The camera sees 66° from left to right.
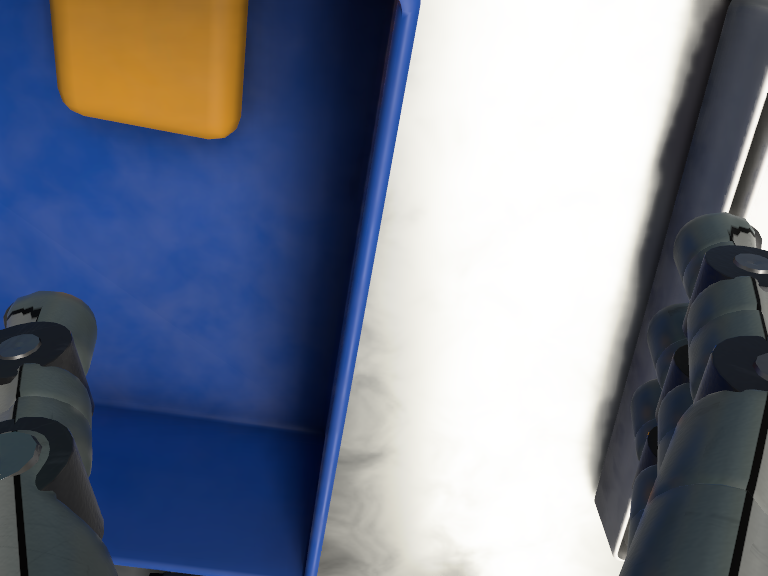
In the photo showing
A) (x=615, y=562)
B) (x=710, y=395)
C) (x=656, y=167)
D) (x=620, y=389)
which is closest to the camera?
(x=710, y=395)

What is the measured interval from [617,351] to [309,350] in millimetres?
234

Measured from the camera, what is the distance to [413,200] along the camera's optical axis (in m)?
0.395

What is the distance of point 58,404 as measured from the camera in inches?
3.60

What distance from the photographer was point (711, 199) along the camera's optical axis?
0.342 metres

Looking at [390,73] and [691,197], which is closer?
[390,73]

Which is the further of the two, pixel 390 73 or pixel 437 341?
pixel 437 341

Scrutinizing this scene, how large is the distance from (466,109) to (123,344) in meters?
0.304

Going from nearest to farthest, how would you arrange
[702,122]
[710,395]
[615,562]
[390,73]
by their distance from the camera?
[710,395] < [390,73] < [702,122] < [615,562]

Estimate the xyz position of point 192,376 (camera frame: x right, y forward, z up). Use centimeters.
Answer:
(-15.0, 46.7, -6.9)

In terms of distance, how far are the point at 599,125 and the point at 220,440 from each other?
35.7cm

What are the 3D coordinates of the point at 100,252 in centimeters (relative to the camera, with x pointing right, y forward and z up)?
(-19.6, 41.2, 2.5)

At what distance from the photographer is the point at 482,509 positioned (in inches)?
21.69

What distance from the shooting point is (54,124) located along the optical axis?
0.366m

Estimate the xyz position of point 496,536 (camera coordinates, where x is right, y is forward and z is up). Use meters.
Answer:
(0.108, 0.570, -0.238)

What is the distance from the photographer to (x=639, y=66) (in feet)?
1.142

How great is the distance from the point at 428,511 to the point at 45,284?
37.5 cm

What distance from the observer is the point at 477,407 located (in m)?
0.487

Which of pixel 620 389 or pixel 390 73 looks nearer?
pixel 390 73

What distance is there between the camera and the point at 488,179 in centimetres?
38.6

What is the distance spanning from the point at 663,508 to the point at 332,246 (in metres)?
0.359

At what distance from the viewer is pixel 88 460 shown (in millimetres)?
91

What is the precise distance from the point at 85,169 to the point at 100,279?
8.2 centimetres
